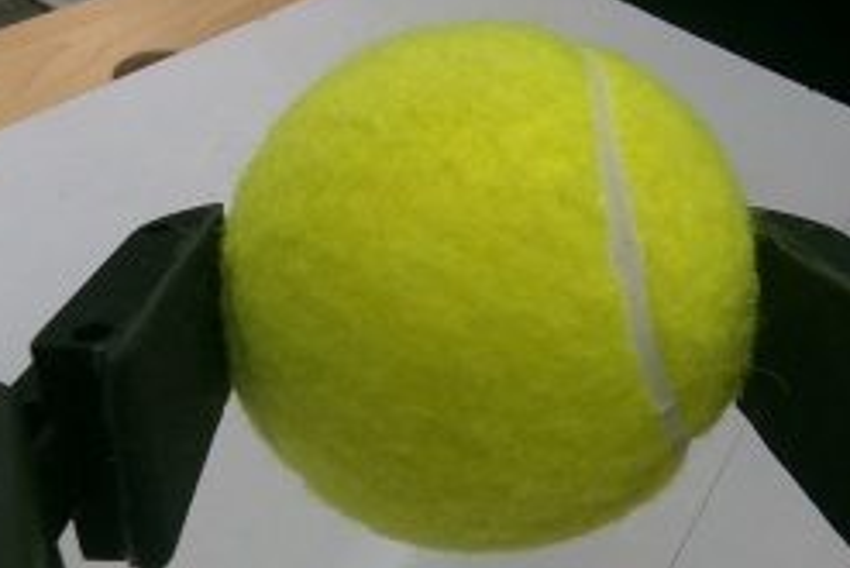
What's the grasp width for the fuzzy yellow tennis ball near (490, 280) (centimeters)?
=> about 6.8 cm
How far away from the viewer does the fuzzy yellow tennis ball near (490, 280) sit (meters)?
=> about 0.079 m
